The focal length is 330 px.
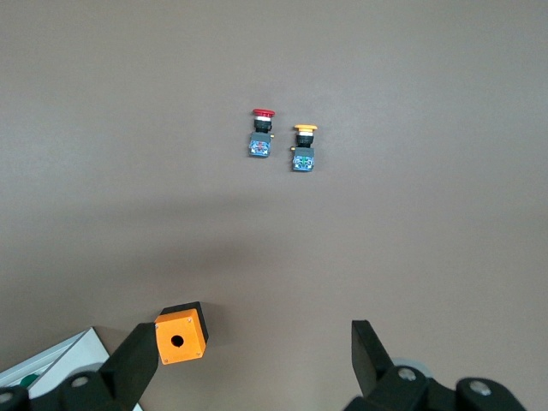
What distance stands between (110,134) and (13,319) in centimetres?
40.4

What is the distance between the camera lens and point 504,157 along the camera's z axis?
58.7 cm

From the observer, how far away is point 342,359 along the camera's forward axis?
643mm

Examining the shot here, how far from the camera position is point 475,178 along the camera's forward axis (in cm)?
59.2

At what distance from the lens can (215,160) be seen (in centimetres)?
58.3

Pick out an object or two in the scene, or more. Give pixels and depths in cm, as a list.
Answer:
- red-capped button [262, 133]: 55.6 cm

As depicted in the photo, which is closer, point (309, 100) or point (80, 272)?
point (309, 100)

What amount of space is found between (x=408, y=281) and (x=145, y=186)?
1.688ft

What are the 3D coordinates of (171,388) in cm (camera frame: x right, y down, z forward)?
(-20.6, 35.8, 64.8)

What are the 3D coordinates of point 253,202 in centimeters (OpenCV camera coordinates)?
(-4.0, -0.8, 59.5)

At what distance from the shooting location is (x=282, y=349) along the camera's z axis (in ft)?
2.094

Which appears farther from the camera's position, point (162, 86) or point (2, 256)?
point (2, 256)

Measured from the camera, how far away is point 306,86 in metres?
0.566

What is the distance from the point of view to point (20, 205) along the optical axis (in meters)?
0.591

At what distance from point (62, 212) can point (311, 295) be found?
47.8 cm

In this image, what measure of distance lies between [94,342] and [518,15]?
93.6 cm

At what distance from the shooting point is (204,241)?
60.4 centimetres
